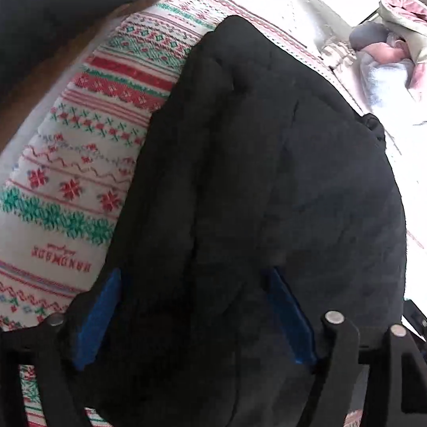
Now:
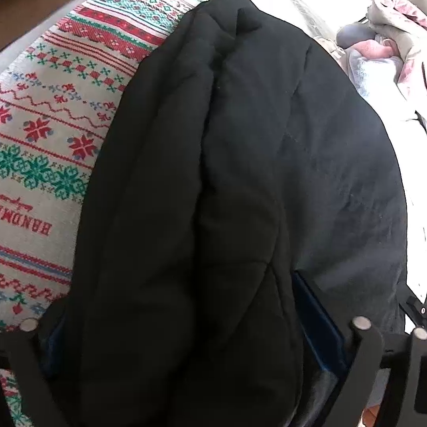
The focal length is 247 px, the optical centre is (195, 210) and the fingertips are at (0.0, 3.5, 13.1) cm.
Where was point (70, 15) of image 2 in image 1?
[84, 68]
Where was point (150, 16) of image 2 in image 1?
[158, 57]
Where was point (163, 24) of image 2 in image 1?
[171, 64]
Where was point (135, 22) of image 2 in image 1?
[144, 67]
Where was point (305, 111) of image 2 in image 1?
[295, 157]
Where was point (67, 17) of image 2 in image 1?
[82, 71]
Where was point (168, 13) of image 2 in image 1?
[175, 50]
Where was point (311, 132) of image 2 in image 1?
[302, 174]
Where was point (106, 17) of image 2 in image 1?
[116, 66]
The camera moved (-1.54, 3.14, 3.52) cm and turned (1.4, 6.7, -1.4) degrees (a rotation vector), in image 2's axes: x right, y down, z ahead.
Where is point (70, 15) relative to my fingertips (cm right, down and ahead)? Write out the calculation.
Match in image 1: (84, 68)
Lens distortion: too large to triangulate
Estimated depth ≈ 12.9 cm
Right of the camera ≈ -9.8 cm
Down from the camera ≈ -15.3 cm
From the fingertips = (right, down, depth) - fingertips = (-9.8, -15.3, 12.9) - (0.0, 3.5, 13.1) = (-9.8, -18.8, -0.2) cm
Between the fingers? no
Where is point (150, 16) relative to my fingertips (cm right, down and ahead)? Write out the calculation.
Match in image 1: (158, 57)
Lens distortion: too large to triangulate
Estimated depth ≈ 17.2 cm
Right of the camera ≈ -4.1 cm
Down from the camera ≈ -17.8 cm
From the fingertips = (right, down, depth) - fingertips = (-4.1, -17.8, 17.2) - (0.0, 3.5, 13.1) = (-4.1, -21.3, 4.1) cm
Between the fingers? no
